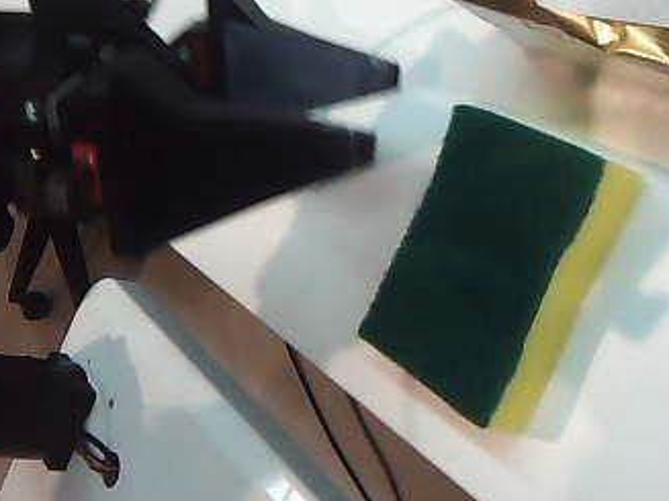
Q: how far away is pixel (328, 291) from the camera in this shot
(Unit: cm)
A: 43.4 cm
Q: Of pixel (539, 25) and pixel (387, 215), is the latter farther from the camera?
A: yes
Q: What depth does the camera see pixel (395, 356) at in cm?
A: 35.7 cm
Q: quick check: pixel (174, 481) or pixel (665, 154) closer to cam?
A: pixel (665, 154)
Q: Taking 100 cm as the threshold, is pixel (252, 297) beyond it from the camera?
A: no
